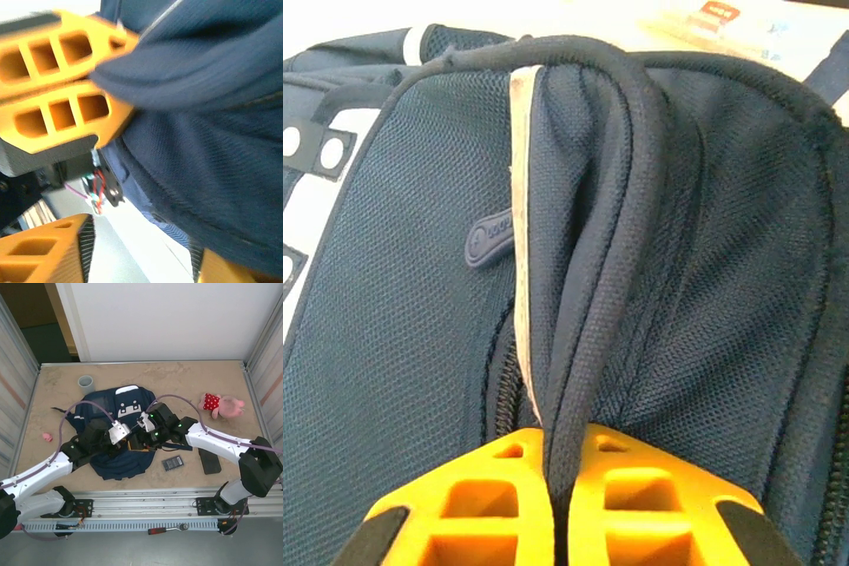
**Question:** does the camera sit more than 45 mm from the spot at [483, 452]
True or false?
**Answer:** true

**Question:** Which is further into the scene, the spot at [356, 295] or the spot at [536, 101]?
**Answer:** spot at [356, 295]

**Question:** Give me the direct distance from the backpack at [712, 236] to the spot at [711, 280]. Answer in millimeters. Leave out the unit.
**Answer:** 9

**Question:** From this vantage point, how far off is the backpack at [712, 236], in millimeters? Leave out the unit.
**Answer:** 95

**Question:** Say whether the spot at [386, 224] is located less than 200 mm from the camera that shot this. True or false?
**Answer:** true

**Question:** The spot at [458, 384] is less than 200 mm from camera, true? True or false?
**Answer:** true

